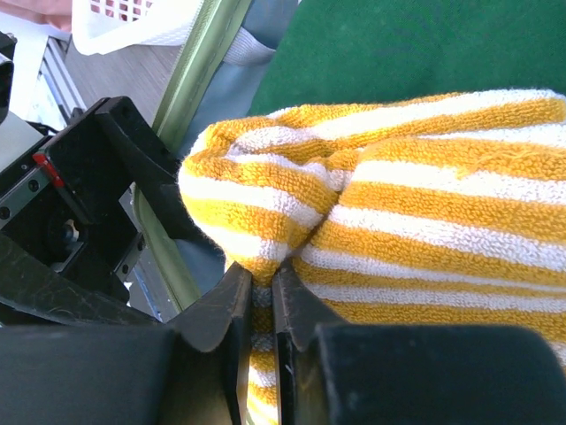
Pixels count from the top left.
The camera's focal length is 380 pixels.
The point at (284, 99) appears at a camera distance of 213 millimeters.
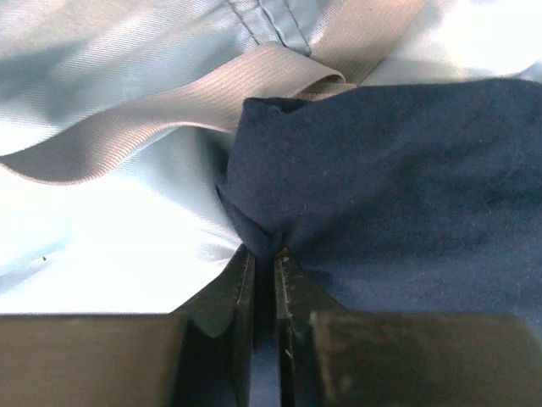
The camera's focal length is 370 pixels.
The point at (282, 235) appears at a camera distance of 133 millimeters.
